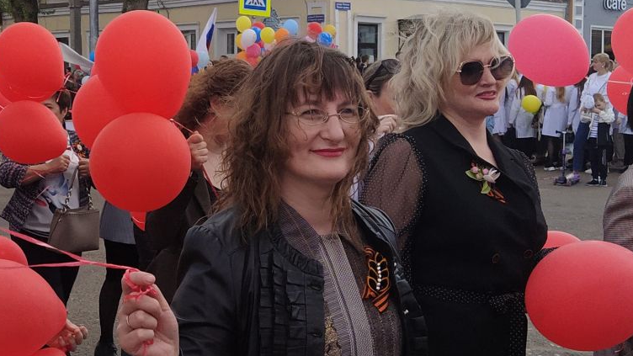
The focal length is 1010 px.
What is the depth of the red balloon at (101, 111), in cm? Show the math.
Opposite edges: (74, 128), (111, 93)
True span ≈ 19.4 cm
Span in the image = √((111 − 74)² + (128 − 93)²) = 51 px
Distance = focal length × true span ÷ span in the image = 1010 × 19.4 ÷ 51 = 384.2 cm
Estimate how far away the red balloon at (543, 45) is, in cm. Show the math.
Opposite edges: (508, 50), (587, 50)
True span ≈ 32.3 cm
Span in the image = 587 − 508 = 79 px
Distance = focal length × true span ÷ span in the image = 1010 × 32.3 ÷ 79 = 412.9 cm
